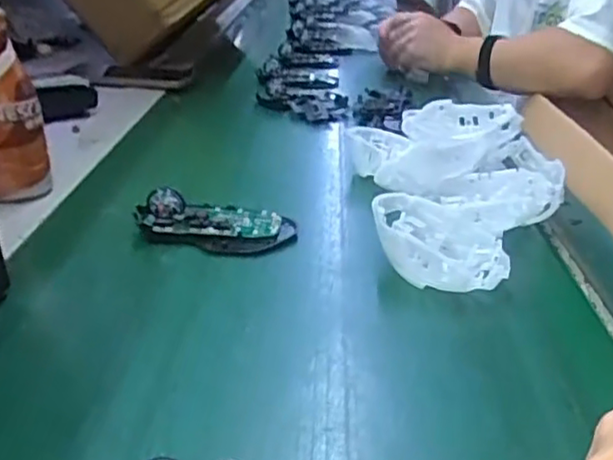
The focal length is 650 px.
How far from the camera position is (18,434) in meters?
0.35

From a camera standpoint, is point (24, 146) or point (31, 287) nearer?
point (31, 287)

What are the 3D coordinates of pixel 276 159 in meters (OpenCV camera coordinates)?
(-0.030, -0.084, 0.827)

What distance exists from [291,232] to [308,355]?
16.1 cm

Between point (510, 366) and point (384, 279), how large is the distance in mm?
123

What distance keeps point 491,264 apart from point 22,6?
1.22 meters

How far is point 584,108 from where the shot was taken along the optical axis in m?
0.90

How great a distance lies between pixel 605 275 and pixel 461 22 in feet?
4.16

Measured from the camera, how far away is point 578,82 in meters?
0.92

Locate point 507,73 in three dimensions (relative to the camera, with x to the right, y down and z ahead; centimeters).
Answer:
(30.9, -24.0, 97.6)

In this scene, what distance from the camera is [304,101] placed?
89.4 centimetres

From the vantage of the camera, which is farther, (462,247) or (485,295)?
(462,247)

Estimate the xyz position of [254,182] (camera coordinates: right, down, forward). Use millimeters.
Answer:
(-56, -56, 819)

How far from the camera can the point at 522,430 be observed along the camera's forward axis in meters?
0.33

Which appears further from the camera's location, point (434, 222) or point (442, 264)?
point (434, 222)

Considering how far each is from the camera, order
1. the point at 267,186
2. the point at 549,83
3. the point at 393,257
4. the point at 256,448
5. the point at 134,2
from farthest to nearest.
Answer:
1. the point at 134,2
2. the point at 549,83
3. the point at 267,186
4. the point at 393,257
5. the point at 256,448

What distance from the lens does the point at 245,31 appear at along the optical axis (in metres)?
2.62

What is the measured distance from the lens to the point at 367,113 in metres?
0.87

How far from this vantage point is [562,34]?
91.3 cm

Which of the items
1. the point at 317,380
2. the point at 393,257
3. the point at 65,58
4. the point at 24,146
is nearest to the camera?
the point at 317,380

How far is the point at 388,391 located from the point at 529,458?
0.09 m

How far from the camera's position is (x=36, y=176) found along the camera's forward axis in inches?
23.33

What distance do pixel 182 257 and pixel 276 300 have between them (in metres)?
0.10
